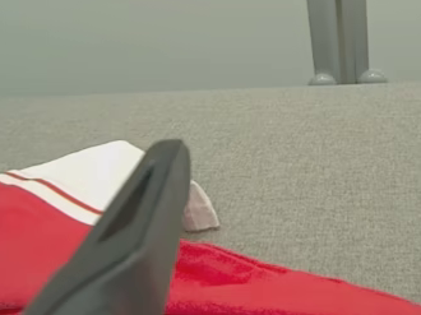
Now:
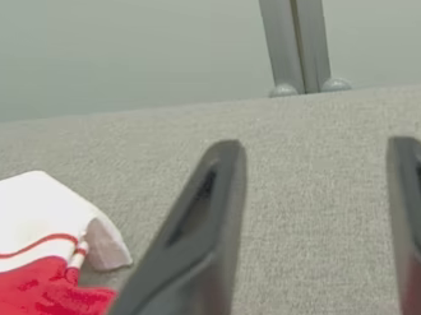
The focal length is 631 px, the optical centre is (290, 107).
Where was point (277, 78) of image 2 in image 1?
[317, 67]
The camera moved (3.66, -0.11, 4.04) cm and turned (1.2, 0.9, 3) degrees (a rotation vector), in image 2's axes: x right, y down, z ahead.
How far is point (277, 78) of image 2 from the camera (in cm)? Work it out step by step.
Match in image 1: (317, 67)
Lens distortion: small
With the camera's turn undone = (317, 67) rotated by (-1.2, -0.9, -3) degrees = (305, 79)
Shift in x = 305 - 277 = 28 px
Pixels from centre = 305 - 290 = 15 px
Depth = (focal length * move right - pixels from centre * move ahead) / shift = (631 * 3.66 - 15 * 4.04) / 28 = (2309.46 - 60.6) / 28 = 2248.86 / 28 = 80.3 cm
